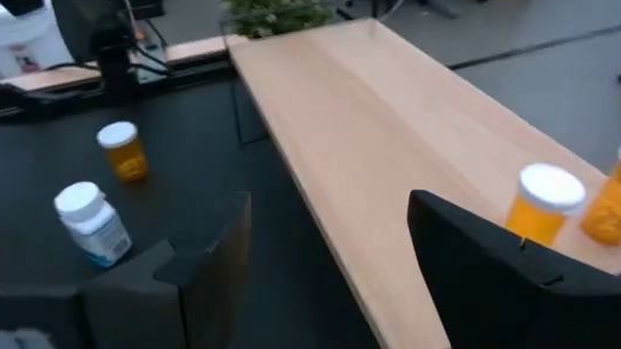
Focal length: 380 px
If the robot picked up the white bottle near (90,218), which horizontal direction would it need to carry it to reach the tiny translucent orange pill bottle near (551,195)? right
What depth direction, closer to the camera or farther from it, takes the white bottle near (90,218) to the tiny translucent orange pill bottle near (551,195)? closer
